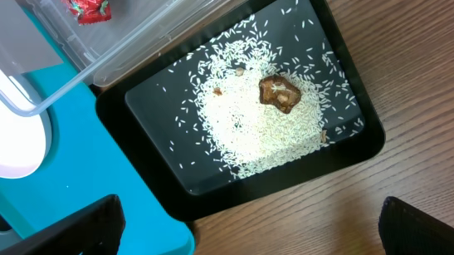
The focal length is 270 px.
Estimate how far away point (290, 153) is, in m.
0.319
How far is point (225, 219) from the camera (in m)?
0.379
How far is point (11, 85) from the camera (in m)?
0.245
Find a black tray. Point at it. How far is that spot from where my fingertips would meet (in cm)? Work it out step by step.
Where the fingertips would meet: pixel (249, 211), depth ≈ 9.5 cm
Black tray: pixel (190, 203), depth ≈ 36.0 cm
Ahead = object depth - fingertip depth = 36.0 - 9.5 = 26.5 cm
Right of the fingertips ≈ -7.9 cm
Down from the fingertips ≈ 8.8 cm
Total distance = sqrt(ahead^2 + right^2 + down^2) = sqrt(26.5^2 + (-7.9)^2 + 8.8^2) = 29.0 cm
